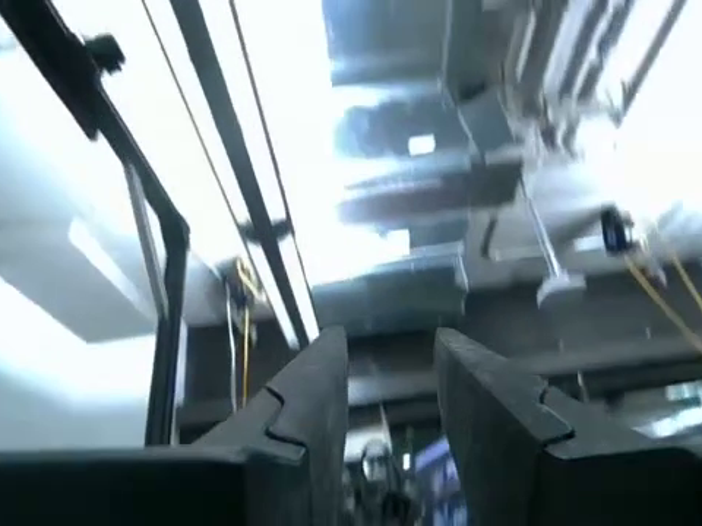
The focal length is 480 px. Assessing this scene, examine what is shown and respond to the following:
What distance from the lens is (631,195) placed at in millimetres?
3266

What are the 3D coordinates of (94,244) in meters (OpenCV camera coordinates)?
(-1.697, -0.120, 3.132)

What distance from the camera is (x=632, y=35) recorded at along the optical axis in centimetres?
209.1

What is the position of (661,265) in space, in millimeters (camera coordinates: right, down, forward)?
(2684, 20, 4060)

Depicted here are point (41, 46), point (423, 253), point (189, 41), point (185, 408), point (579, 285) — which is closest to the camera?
point (41, 46)

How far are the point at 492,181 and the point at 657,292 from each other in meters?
2.55

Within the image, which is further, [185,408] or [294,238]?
[185,408]

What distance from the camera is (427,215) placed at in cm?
259.7

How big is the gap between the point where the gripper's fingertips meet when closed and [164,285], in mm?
946

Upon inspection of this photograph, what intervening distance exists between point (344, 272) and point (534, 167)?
4.192 feet

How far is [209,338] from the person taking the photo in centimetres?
402.0

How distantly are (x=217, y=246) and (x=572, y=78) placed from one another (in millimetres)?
2338

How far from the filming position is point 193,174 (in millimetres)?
2654

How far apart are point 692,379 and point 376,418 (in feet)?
8.20

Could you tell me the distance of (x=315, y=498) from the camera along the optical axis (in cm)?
6.6

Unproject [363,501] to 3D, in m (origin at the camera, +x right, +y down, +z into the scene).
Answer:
(0.019, 0.363, 0.717)

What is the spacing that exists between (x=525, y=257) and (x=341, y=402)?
13.099 ft

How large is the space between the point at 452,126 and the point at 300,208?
0.86 m

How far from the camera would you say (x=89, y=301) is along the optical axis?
348.0cm

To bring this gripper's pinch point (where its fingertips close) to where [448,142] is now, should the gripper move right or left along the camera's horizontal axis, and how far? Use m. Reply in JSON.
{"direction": "right", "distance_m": 0.418}

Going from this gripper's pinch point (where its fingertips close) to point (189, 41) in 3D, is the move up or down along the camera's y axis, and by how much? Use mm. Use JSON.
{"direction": "up", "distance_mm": 561}

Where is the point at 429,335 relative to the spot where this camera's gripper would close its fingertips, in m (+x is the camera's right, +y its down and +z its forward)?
(0.635, 0.580, 3.817)

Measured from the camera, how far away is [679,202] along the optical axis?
3375 millimetres

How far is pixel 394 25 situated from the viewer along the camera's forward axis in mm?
1563

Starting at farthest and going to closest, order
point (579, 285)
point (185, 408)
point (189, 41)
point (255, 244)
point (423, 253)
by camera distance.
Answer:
point (185, 408)
point (423, 253)
point (579, 285)
point (255, 244)
point (189, 41)

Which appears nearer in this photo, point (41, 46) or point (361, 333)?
point (41, 46)

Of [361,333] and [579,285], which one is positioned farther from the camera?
[361,333]
